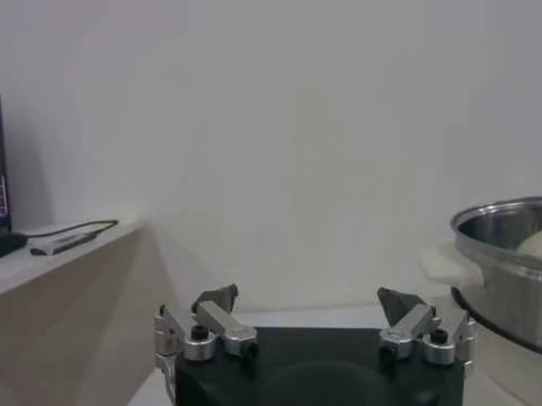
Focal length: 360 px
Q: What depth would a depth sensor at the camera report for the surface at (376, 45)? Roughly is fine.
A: Roughly 0.61m from the viewpoint.
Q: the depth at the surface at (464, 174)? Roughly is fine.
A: About 0.62m from the camera.
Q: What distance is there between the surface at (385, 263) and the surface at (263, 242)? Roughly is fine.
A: It comes to 0.23m.
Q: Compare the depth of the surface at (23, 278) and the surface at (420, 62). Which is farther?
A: It's the surface at (420, 62).
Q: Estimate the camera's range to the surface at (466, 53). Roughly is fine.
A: Close to 0.59m.
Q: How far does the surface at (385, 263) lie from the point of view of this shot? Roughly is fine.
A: Its depth is about 0.66m.
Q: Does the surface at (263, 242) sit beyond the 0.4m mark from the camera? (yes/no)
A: Yes.
